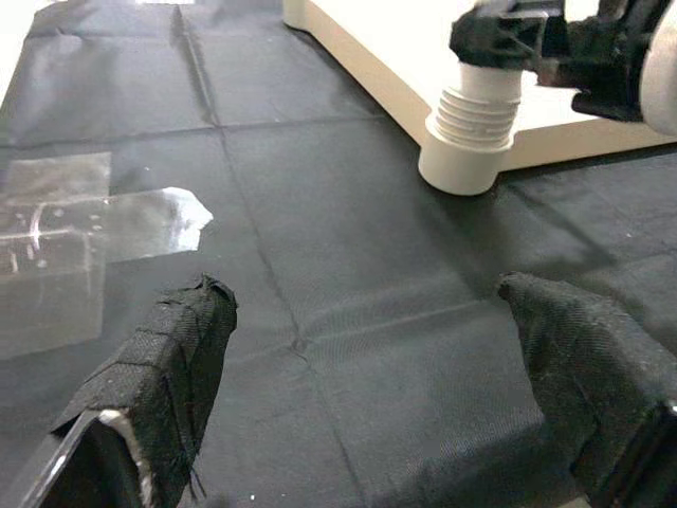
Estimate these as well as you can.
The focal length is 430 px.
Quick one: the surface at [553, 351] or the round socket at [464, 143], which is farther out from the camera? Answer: round socket at [464, 143]
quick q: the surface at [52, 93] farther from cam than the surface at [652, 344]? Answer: Yes.
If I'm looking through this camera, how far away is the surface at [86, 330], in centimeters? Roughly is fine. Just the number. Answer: 18
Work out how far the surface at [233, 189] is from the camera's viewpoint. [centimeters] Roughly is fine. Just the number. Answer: 26
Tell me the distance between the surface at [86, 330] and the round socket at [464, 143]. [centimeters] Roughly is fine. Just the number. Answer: 22
